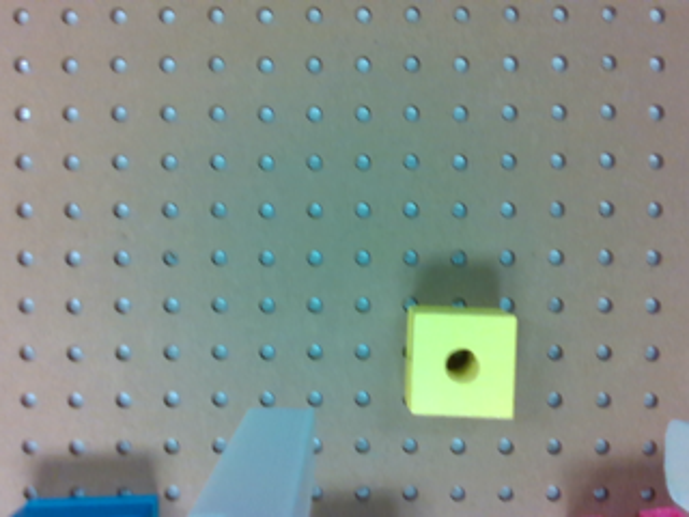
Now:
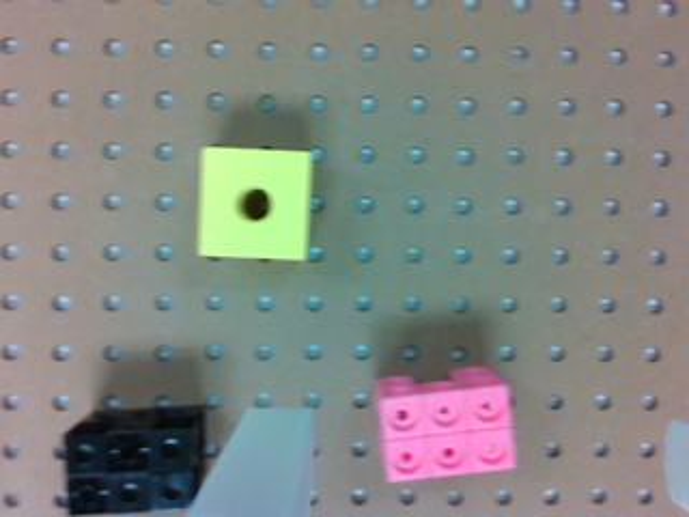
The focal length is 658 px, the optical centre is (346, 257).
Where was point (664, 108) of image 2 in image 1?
out of view
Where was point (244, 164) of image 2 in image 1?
[453, 328]
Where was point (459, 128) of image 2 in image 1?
[647, 277]
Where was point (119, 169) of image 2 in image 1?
[320, 320]
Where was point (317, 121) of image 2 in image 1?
[508, 272]
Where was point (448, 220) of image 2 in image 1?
[637, 366]
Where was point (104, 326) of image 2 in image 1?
[305, 468]
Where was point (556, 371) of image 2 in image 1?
out of view
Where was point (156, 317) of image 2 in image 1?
[353, 460]
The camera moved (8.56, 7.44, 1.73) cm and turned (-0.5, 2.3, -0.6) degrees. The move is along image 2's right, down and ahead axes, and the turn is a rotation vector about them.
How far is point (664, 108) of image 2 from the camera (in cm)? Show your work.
In image 1: out of view, so can't triangulate
Depth by eye ≈ 34.1 cm
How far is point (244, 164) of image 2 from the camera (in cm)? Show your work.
In image 1: (453, 328)
Lens distortion: small
Without the rotation = (453, 328) rotated by (0.5, -2.3, 0.6) degrees = (425, 323)
Disparity in x = 425 - 244 = 181 px
Pixels from centre = 425 - 346 = 79 px
Depth = (focal length * move right - pixels from centre * move ahead) / disparity = (658 * 8.56 - 79 * 1.73) / 181 = (5632.48 - 136.67) / 181 = 5495.81 / 181 = 30.4 cm
